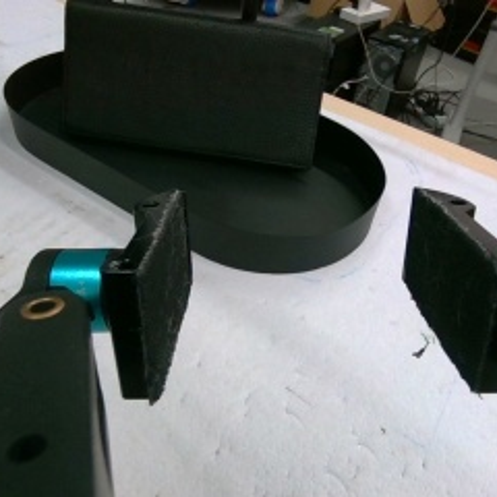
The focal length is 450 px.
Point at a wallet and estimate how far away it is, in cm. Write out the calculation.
Pixel: (187, 81)
Edge pixels: (64, 61), (318, 98)
Span in pixels = sqrt((318 - 64)**2 + (98 - 61)**2) = 257 px
Real span ~ 18.1 cm
Depth = focal length * real span / span in pixels = 450 * 18.1 / 257 = 31.7 cm
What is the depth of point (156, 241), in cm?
8.9
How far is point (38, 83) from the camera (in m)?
0.363
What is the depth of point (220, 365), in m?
0.212
